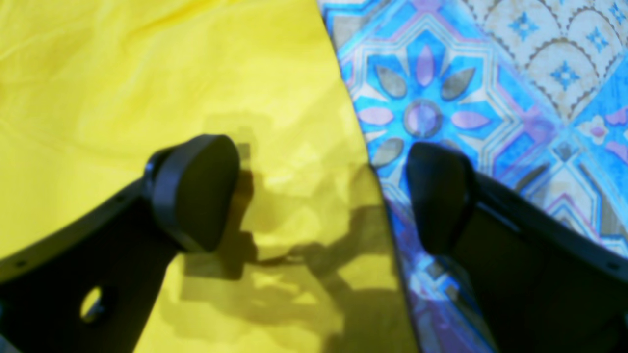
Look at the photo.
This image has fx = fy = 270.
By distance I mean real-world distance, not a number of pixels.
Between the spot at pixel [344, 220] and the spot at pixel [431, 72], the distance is 2.8 inches.
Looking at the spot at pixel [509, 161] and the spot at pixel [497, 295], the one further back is the spot at pixel [509, 161].
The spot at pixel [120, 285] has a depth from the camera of 2.5 inches.
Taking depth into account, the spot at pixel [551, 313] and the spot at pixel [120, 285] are 3.6 inches apart.
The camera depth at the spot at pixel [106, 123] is 4.8 inches.
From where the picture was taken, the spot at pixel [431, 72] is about 4.4 inches away.
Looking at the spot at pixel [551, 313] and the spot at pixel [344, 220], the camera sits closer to the spot at pixel [551, 313].
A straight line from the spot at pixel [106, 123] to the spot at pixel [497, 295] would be 6.3 inches long.
